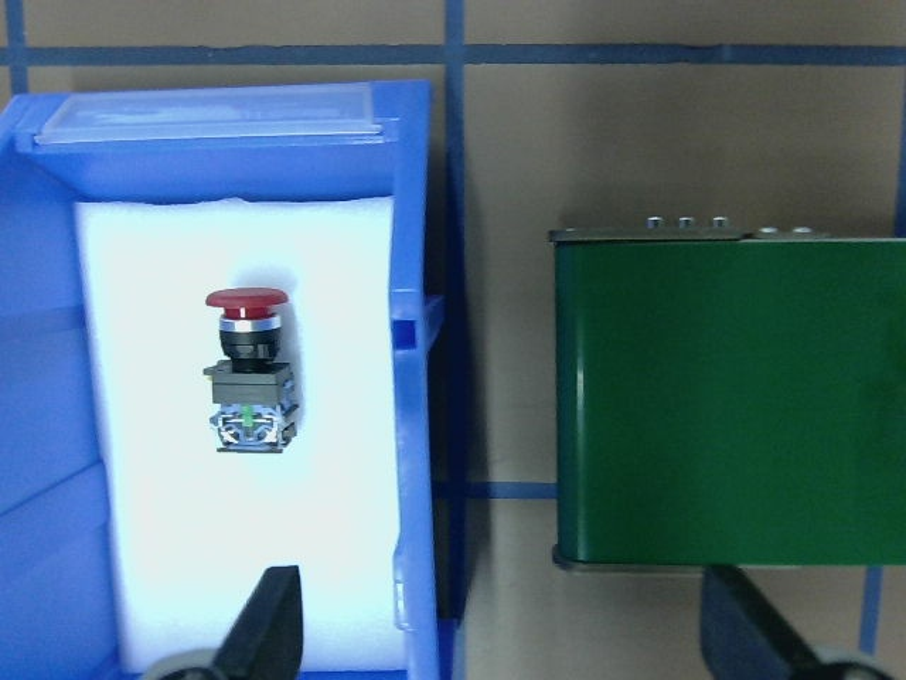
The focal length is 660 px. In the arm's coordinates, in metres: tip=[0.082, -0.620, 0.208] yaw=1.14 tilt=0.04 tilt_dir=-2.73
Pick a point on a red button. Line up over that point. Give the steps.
Red button: pixel (244, 303)
Where the gripper would land: (493, 412)
Offset right in the image ≈ -0.115 m
Offset up in the image ≈ 0.065 m
Image right, in the arm's axes = (cos(yaw), sin(yaw)) = (cos(1.14), sin(1.14)) = (0.418, 0.909)
Image up, in the arm's axes = (-sin(yaw), cos(yaw)) = (-0.909, 0.418)
Move = offset right × image right + offset up × image up = -0.115 × (0.418, 0.909) + 0.065 × (-0.909, 0.418) = (-0.107, -0.077) m
Goal = tip + move = (0.082, -0.620) + (-0.107, -0.077) = (-0.025, -0.697) m
Length of the move = √((-0.107)² + (-0.077)²) = 0.132 m
Lined up already (within 0.02 m)? 0.132 ≥ 0.02, so no
